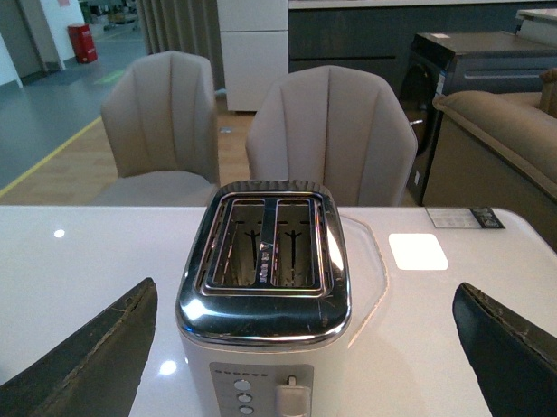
Operator: How far from the camera would you say the toaster at pixel <265, 264> is, in inches?
Robot: 13.4
Operator: Would you say the spot at pixel <342, 152> sits under 21 inches away from the camera? Reply YES or NO.
Robot: NO
Operator: Estimate the camera's range to the spot at pixel <190, 356>. [inches]
Robot: 11.8
Operator: Distance of the spot at pixel <342, 152> relative to the spot at pixel <523, 354>, in inches?
Robot: 43.1
Operator: what depth is the spot at pixel <195, 66> at
[inches]
Robot: 52.6
